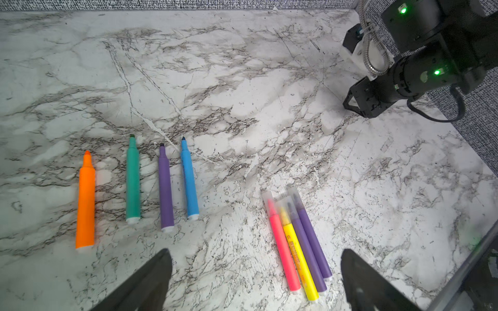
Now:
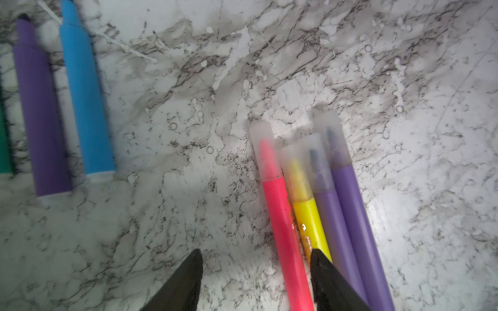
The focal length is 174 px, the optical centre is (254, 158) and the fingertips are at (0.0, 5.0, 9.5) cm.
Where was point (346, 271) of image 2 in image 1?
[309, 258]
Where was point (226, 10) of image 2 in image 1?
[248, 146]
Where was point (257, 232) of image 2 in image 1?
[268, 244]
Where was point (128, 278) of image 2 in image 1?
[200, 277]
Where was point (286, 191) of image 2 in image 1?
[279, 220]
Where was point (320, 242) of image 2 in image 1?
[297, 245]
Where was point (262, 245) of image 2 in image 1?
[271, 251]
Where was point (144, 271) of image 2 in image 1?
[210, 272]
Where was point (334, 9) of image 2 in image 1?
[289, 149]
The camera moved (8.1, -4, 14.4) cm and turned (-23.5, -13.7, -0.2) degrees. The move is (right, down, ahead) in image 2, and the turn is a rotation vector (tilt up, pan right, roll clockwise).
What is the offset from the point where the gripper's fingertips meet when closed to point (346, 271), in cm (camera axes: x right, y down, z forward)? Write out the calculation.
In image 1: (309, 258)
Lens distortion: small
Without the rotation = (309, 258) rotated by (23.5, 13.7, 0.2) degrees = (348, 183)
Disparity in y = 183 - 271 = -88 px
Pixels from centre = 183 - 158 = 25 px
Depth = (focal length · move down - pixels from centre · move ahead) / disparity = (174 · (-4) - 25 · 14.4) / (-88) = (-696 - 360) / (-88) = -1056 / (-88) = 12.0 cm
Right of the camera ≈ 6.3 cm
Down from the camera ≈ 7.4 cm
Offset = (right, down, depth) - fingertips = (6.3, 7.4, 12.0) - (0.0, 5.0, 9.5) = (6.3, 2.4, 2.5) cm
Between the fingers? no
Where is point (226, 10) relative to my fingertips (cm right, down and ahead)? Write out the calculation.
In image 1: (248, 146)
Lens distortion: small
Without the rotation = (248, 146) rotated by (23.5, 13.7, 0.2) degrees = (293, 66)
Disparity in x = 293 - 226 = 67 px
Pixels from centre = 293 - 254 = 39 px
Depth = (focal length · move right - pixels from centre · move ahead) / disparity = (174 · 8.1 - 39 · 14.4) / 67 = (1409.4 - 561.6) / 67 = 847.8 / 67 = 12.7 cm
Right of the camera ≈ -2.1 cm
Down from the camera ≈ -10.1 cm
Offset = (right, down, depth) - fingertips = (-2.1, -10.1, 12.7) - (0.0, 5.0, 9.5) = (-2.1, -15.1, 3.2) cm
Between the fingers? no
